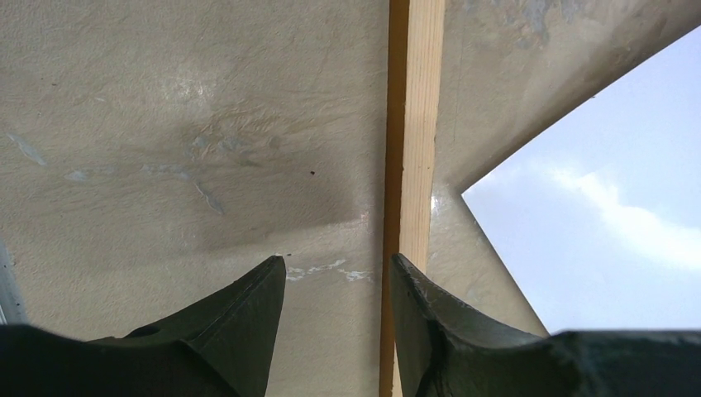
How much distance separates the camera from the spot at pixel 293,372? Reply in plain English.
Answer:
The depth at the spot at pixel 293,372 is 194 mm.
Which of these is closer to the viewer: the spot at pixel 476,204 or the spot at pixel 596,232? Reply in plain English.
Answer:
Comparing the spot at pixel 476,204 with the spot at pixel 596,232, the nearer to the camera is the spot at pixel 476,204.
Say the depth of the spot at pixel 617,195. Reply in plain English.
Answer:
The depth of the spot at pixel 617,195 is 214 mm.
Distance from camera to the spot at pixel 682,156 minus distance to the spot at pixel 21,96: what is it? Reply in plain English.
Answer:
How much farther the spot at pixel 682,156 is than the spot at pixel 21,96 from the camera: 97 mm.
